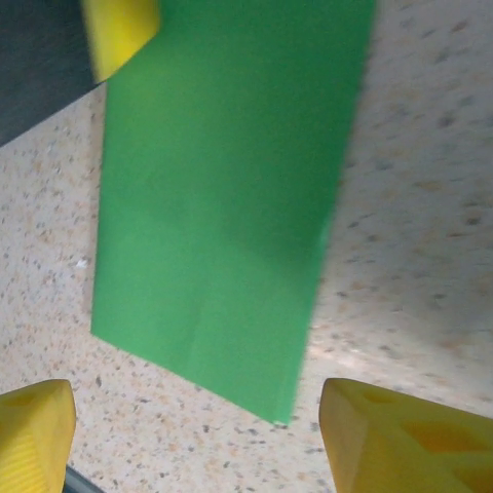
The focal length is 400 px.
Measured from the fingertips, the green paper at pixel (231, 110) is ten centimetres away.
